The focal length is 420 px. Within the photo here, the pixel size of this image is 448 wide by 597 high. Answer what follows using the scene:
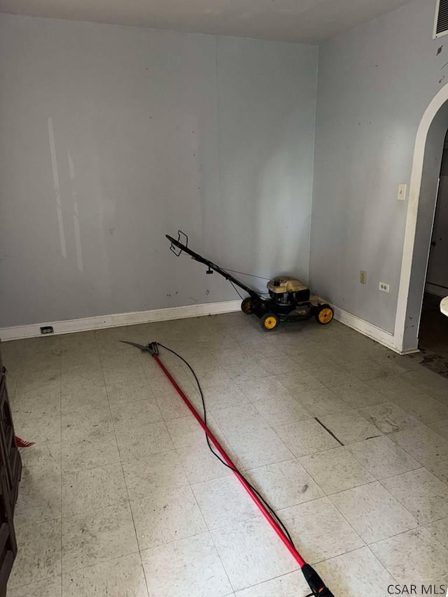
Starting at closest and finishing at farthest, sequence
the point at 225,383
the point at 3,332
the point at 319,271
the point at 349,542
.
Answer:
the point at 349,542, the point at 225,383, the point at 3,332, the point at 319,271

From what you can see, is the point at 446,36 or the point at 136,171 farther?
the point at 136,171

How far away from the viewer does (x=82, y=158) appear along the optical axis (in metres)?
3.47

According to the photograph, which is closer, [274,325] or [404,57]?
[404,57]

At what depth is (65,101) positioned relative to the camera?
3.32m

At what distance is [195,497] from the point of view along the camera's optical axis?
187cm

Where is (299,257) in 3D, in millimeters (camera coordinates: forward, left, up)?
(4348, -795, 432)

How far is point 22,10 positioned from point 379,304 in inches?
137

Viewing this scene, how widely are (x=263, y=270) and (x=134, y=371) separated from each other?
1798mm

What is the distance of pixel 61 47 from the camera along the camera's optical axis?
321cm

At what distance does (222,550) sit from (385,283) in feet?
8.04

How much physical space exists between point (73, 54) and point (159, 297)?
212 cm

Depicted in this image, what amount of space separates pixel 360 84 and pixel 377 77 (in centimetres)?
21

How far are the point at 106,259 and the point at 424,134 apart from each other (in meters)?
2.69

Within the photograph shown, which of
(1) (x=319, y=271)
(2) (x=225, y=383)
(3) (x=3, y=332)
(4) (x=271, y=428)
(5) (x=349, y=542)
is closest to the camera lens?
(5) (x=349, y=542)

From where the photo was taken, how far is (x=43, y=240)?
11.5ft

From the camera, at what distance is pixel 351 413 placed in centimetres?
250

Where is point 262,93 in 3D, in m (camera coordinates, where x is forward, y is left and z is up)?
(3.79, -0.35, 1.87)

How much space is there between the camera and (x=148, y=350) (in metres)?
3.34

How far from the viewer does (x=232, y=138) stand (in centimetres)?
382

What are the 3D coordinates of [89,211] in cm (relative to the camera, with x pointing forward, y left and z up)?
(359, 117, 76)

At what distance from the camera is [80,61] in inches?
129

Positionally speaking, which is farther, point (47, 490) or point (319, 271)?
point (319, 271)
